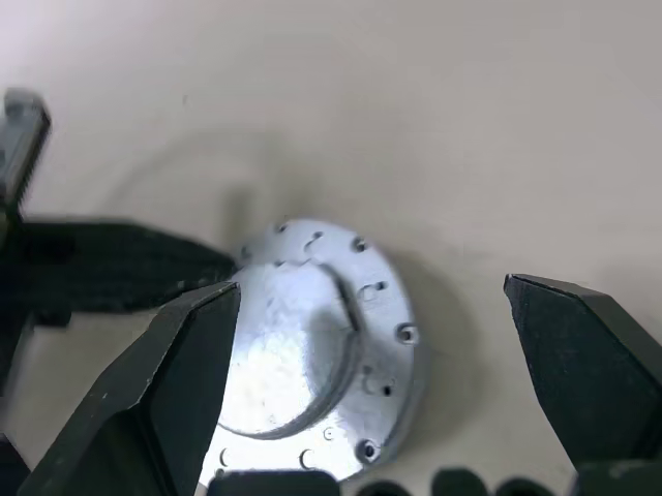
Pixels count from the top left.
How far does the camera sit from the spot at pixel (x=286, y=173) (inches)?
~8.0 inches
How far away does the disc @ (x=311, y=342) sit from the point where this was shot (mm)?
~135 millimeters
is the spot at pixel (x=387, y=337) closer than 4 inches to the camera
no
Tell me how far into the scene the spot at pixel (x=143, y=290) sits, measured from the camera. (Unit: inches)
~5.5 inches
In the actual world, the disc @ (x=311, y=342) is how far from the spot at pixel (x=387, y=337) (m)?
~0.025 meters
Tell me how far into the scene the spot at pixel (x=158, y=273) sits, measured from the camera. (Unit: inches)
~5.6 inches
